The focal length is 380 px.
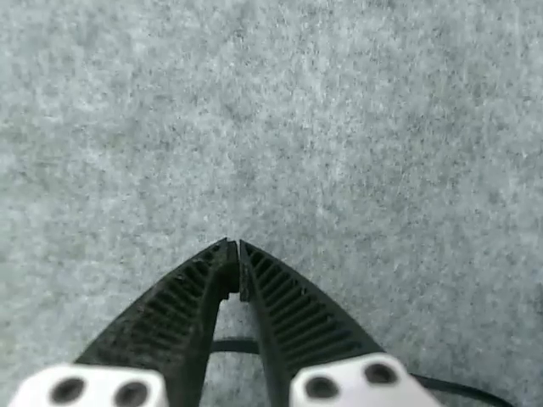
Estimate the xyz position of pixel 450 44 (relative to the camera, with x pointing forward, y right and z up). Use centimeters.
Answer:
(14.1, 6.7, 5.6)

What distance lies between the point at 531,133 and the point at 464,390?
0.312 ft

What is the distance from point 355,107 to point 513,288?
86 millimetres

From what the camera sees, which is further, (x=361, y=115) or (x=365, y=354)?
(x=361, y=115)

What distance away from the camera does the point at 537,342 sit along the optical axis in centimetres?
13.8

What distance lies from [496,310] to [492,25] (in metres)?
0.104

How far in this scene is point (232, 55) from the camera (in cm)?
13.7

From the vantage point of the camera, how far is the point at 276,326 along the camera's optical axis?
93 millimetres

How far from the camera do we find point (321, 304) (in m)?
0.099

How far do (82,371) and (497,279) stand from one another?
133 mm

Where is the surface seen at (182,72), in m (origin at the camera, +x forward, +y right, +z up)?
(0.136, -0.029, 0.044)

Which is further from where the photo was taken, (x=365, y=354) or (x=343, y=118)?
(x=343, y=118)

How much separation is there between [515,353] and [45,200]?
173mm

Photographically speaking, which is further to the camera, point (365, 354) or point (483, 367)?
point (483, 367)

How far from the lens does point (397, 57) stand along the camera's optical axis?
0.140 meters

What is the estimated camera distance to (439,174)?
139 mm

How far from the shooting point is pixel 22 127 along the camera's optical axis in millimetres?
133

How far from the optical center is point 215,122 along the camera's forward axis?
0.445 ft

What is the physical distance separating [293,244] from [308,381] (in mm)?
63

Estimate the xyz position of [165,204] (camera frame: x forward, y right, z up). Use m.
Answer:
(0.133, -0.035, -0.002)

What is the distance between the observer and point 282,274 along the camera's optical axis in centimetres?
10.9
